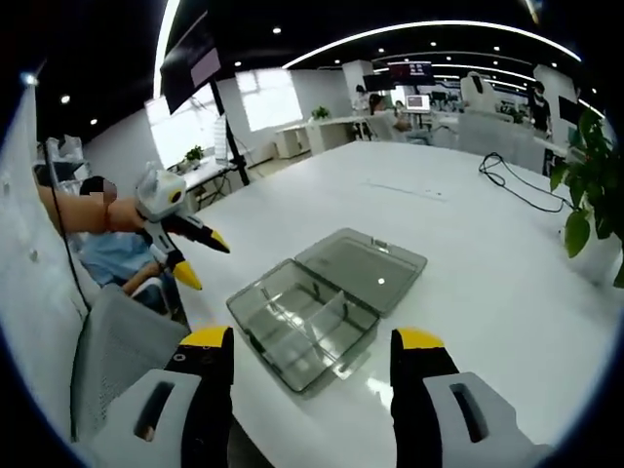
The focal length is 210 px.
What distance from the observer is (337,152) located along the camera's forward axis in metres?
1.024

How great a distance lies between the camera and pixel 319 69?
190.61 inches

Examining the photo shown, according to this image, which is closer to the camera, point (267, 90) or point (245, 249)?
point (245, 249)

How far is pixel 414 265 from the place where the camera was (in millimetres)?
259

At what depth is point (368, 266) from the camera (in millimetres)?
282

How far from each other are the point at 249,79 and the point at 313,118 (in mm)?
2214

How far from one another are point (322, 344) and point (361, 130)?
401.6 centimetres

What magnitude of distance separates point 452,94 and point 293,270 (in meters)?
7.152

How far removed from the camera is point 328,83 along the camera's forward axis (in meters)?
5.153

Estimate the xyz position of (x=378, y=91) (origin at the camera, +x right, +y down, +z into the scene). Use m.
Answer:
(1.186, -2.643, 2.870)

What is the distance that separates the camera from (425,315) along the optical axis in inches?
8.61

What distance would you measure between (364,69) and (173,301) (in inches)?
250.05

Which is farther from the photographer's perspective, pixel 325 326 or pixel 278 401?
pixel 325 326

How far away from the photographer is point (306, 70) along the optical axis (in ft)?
15.323

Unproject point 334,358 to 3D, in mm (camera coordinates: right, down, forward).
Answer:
(25, 135, 204)

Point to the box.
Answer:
(293,327)

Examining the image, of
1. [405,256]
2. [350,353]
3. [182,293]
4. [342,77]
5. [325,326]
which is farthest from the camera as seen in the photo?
[342,77]

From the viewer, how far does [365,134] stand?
348.9 centimetres
